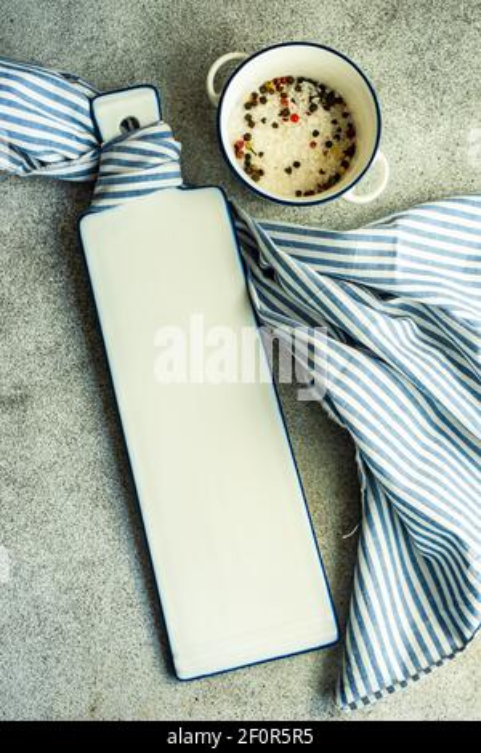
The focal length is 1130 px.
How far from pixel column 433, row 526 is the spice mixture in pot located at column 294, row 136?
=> 27.1cm.
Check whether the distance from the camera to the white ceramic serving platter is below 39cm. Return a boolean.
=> False
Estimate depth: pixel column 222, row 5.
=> 79.2cm.
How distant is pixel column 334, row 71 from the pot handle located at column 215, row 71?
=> 7.8cm.
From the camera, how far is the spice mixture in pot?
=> 74.4cm.
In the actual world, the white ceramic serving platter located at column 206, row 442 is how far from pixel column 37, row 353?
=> 13.2cm.
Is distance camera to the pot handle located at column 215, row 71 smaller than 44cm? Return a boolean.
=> False
